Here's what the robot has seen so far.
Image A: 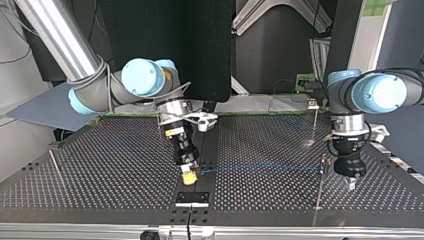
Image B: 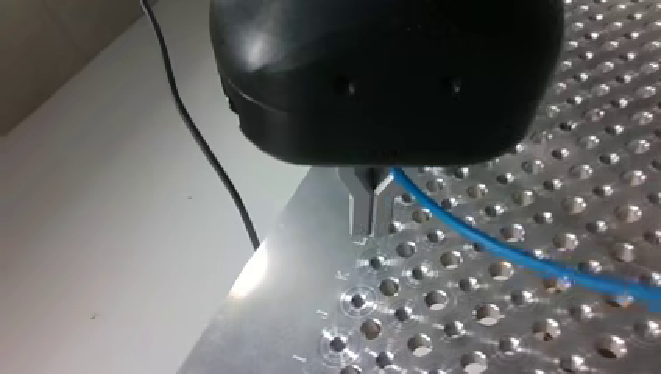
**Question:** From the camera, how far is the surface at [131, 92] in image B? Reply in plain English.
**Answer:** Estimated at 6.3 ft.

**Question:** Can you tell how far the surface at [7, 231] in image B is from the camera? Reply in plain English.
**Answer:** 4.9 ft.

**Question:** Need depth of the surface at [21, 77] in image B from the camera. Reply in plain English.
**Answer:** Depth: 6.5 ft.

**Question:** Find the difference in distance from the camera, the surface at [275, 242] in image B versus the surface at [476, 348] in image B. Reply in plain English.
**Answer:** Roughly 0.2 ft farther from the camera.

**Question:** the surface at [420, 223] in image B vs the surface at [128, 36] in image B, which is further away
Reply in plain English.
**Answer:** The surface at [128, 36] in image B, I'd say.

